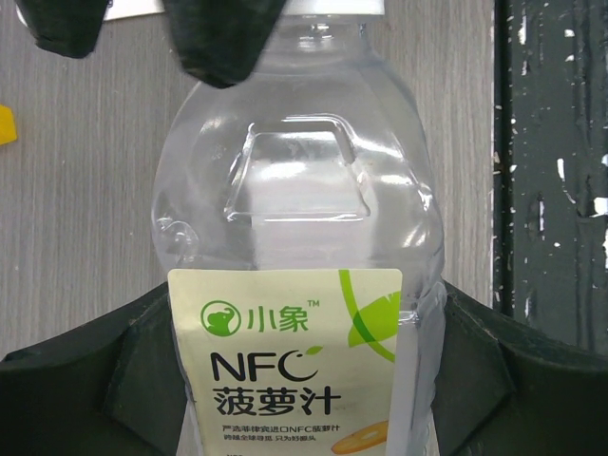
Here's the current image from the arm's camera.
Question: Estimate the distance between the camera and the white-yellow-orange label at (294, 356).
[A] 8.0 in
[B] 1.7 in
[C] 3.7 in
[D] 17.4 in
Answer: C

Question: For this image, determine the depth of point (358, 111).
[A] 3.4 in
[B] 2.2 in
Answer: A

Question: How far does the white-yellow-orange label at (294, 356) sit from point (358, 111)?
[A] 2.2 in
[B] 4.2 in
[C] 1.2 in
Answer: A

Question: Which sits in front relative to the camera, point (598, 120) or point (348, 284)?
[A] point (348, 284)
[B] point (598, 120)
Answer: A

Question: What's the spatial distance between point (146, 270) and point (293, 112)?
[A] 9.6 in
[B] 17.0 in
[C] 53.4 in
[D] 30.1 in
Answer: A

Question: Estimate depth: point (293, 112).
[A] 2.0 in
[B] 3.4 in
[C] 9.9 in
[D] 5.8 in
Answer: B

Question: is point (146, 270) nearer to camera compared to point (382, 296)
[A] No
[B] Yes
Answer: A

